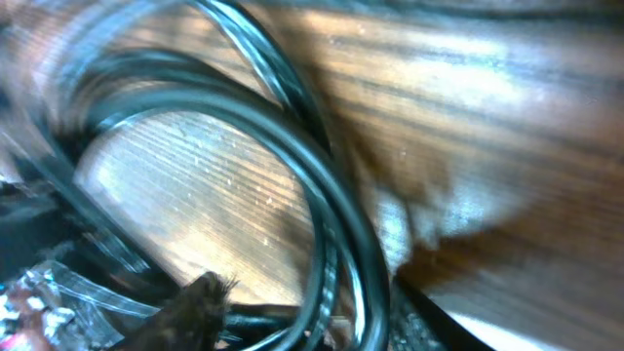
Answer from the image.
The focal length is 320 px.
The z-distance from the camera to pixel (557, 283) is 6.7 centimeters.
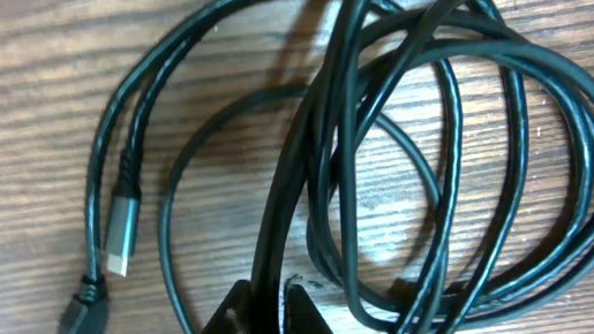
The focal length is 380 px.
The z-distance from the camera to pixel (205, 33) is 11.5 centimeters.
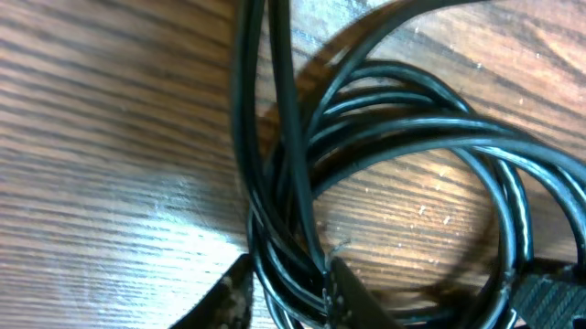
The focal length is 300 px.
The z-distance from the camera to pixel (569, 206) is 10.2 centimeters.
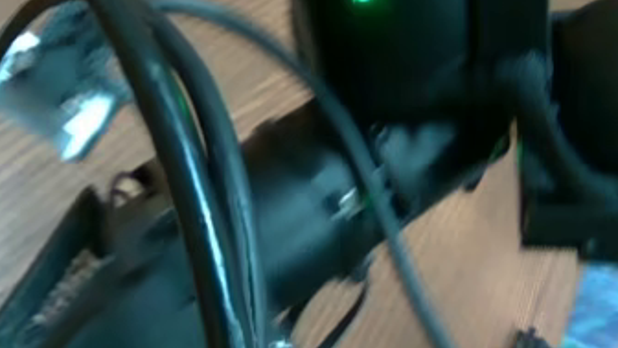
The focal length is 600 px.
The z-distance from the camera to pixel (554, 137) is 17.4 centimeters.
